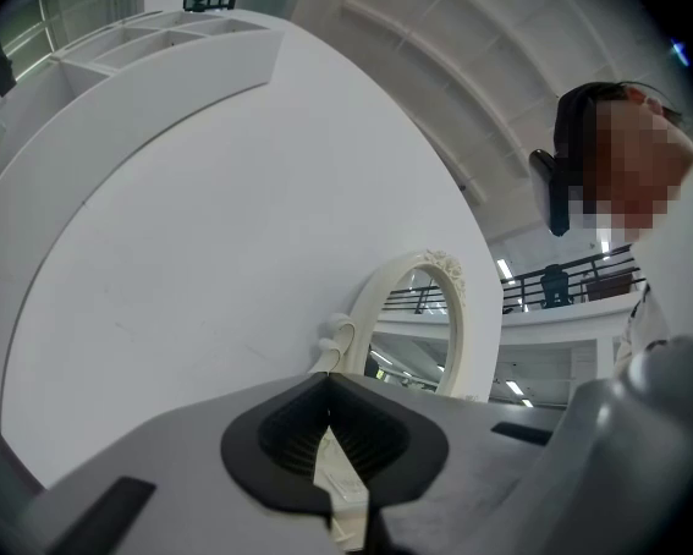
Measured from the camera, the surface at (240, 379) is 12.7 inches away.
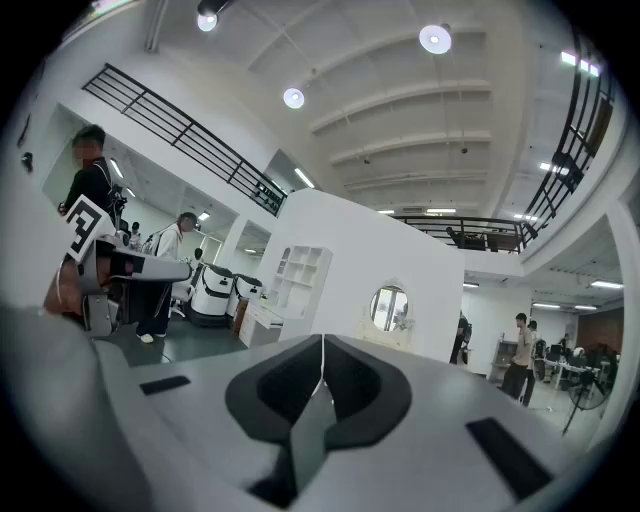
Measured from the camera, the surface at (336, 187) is 231.4 inches away.
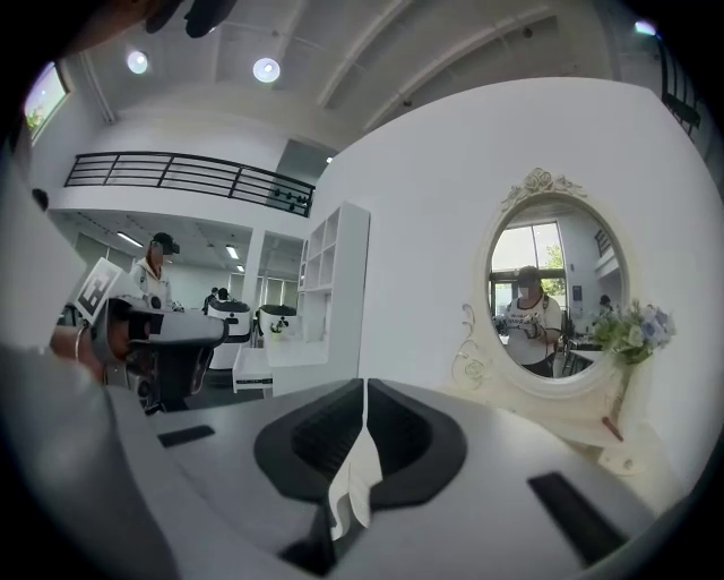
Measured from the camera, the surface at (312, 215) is 113.4 inches away.
